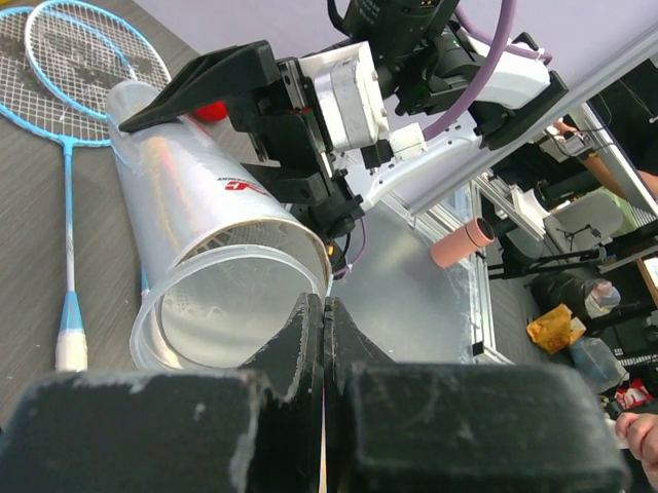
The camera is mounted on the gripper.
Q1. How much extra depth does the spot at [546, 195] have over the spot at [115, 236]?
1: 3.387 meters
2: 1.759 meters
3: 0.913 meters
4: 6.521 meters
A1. 3

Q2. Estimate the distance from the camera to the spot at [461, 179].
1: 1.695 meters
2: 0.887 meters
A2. 2

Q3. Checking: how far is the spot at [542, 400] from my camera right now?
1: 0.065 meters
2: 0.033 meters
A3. 2

